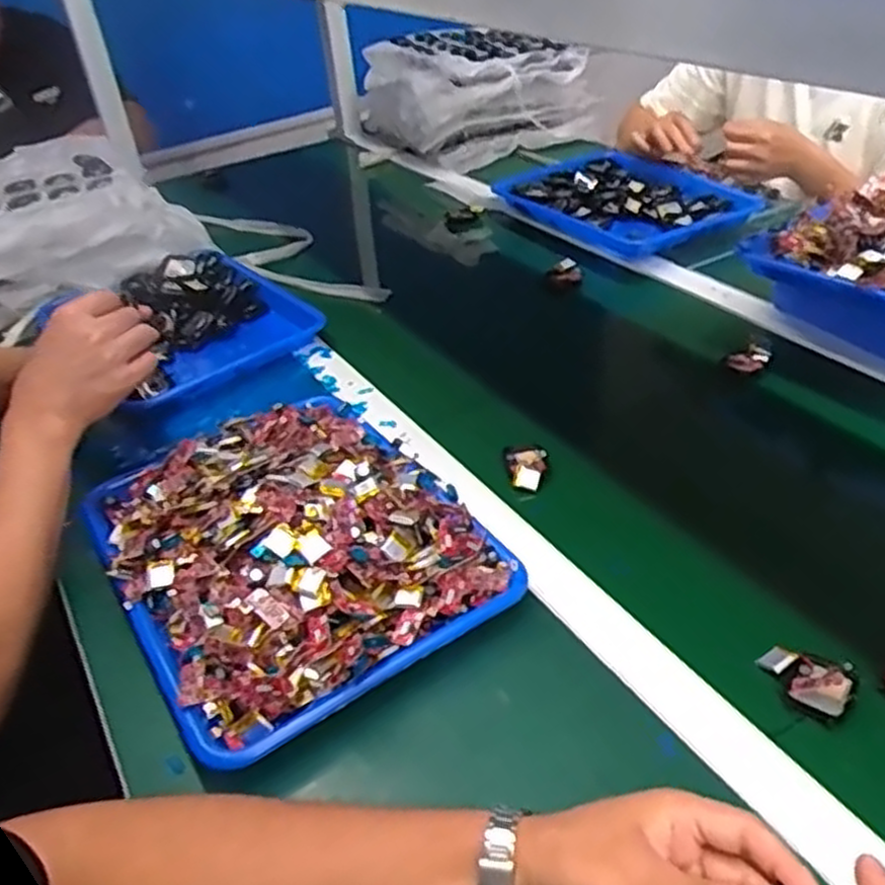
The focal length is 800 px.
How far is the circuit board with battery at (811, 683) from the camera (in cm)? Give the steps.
Edges: (754, 661), (856, 686)
Real size: about 6.7 cm
Size in pixels = sqrt((856 - 754)^2 + (686 - 661)^2) = 105 px
Depth = focal length * real size / size in pixels = 800 * 6.7 / 105 = 51.0 cm
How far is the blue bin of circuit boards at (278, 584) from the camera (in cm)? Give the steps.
Edges: (185, 743), (521, 564)
Real size: about 29.3 cm
Size in pixels = sqrt((521 - 185)^2 + (743 - 564)^2) = 381 px
Depth = focal length * real size / size in pixels = 800 * 29.3 / 381 = 61.5 cm
